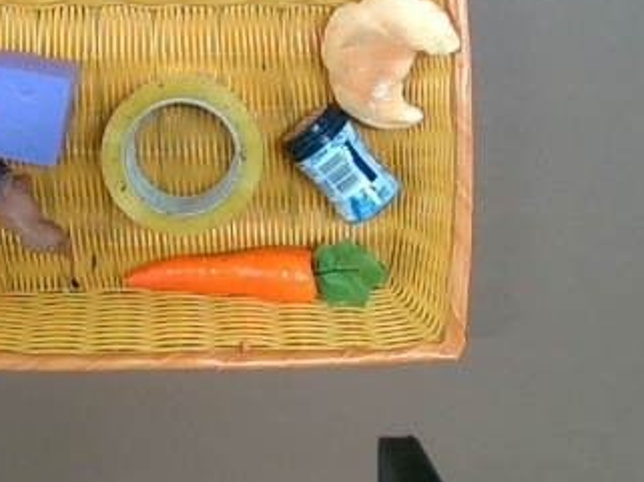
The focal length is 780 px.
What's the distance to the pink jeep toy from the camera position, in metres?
Not in frame
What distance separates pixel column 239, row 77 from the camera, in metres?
About 0.558 meters
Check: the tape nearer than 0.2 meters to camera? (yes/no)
No
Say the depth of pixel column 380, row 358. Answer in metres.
About 0.574 meters
